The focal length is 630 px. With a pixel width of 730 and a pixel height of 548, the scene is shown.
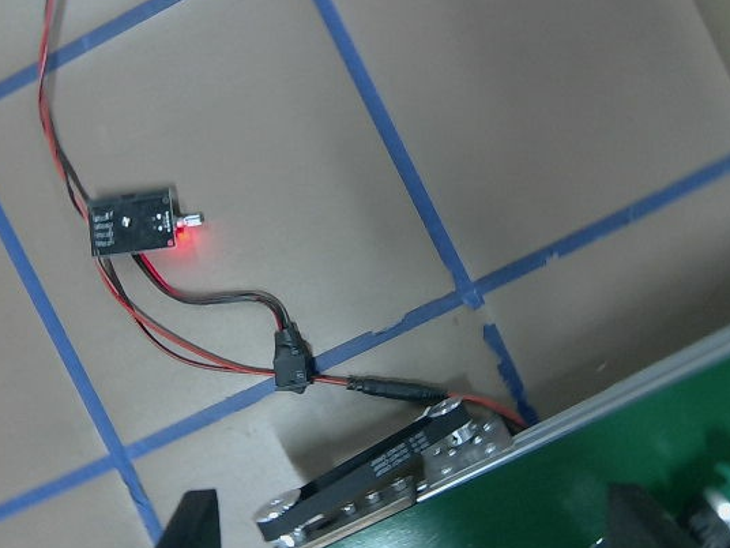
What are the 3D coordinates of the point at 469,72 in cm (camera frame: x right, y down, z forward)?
(6.2, -12.0, 37.6)

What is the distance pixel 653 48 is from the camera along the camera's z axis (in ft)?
1.21

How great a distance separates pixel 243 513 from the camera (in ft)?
1.29

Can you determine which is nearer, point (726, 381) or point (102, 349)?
point (726, 381)

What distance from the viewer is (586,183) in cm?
37.6

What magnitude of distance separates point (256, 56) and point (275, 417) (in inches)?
8.71

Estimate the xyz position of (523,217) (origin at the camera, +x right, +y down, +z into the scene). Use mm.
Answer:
(95, -34, 378)

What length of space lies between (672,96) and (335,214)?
0.21 m

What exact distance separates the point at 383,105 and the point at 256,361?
6.86 inches

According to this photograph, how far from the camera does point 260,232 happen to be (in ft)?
1.26

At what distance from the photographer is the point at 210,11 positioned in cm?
38.0

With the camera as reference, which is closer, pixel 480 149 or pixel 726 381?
pixel 726 381

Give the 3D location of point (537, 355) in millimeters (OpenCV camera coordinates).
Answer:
(104, 49, 381)

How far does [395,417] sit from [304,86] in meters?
0.21

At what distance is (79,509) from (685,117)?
44.2cm

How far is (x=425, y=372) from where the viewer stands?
15.14 inches

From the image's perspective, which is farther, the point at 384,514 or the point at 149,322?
the point at 149,322

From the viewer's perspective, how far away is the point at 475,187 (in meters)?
0.38

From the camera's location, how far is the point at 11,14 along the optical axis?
0.39 meters

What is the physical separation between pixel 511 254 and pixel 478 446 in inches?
4.60

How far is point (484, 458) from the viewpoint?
31.7 cm
